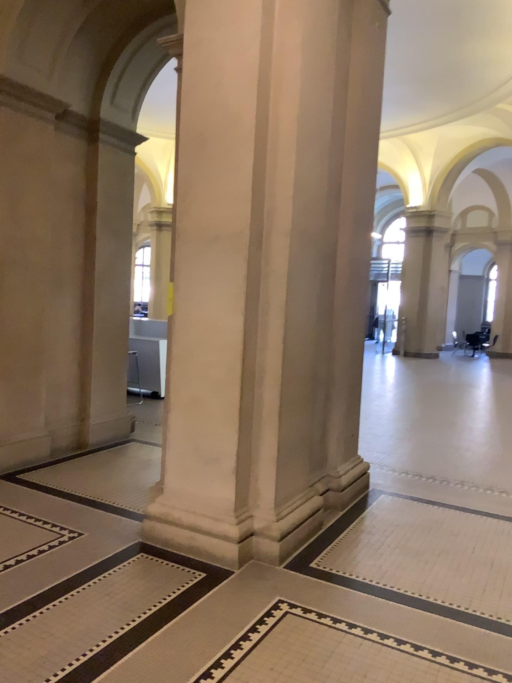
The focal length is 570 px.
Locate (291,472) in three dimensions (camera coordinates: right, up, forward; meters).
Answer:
(0.24, -0.91, 3.74)

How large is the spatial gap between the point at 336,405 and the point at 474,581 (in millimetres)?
1541

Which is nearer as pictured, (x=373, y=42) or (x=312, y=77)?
(x=312, y=77)

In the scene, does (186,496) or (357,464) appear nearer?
(186,496)

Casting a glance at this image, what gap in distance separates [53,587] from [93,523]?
2.83ft

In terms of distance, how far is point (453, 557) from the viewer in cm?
358

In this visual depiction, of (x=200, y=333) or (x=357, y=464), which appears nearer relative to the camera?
(x=200, y=333)

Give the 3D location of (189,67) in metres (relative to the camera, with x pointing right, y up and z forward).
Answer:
(-0.40, 1.64, 3.48)

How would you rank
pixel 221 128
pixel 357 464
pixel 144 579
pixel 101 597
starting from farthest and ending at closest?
pixel 357 464 → pixel 221 128 → pixel 144 579 → pixel 101 597

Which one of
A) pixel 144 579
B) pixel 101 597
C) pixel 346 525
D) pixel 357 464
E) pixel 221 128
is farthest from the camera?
pixel 357 464

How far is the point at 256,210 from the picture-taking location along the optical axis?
3.42 m

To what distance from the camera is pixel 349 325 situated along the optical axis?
4.45 meters

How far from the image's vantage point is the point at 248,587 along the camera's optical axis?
3072 mm

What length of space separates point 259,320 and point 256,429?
663 millimetres

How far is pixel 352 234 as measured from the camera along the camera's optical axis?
436cm

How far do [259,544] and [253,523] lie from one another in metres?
0.13

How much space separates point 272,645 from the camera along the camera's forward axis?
2584 millimetres

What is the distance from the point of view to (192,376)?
3523 mm

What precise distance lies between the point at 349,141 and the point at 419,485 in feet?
9.53

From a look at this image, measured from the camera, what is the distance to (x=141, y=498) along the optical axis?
13.9 ft

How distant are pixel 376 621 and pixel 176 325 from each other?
1990mm

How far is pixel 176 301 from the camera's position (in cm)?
356

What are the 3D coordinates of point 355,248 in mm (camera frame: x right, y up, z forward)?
(774, 666, 4402)
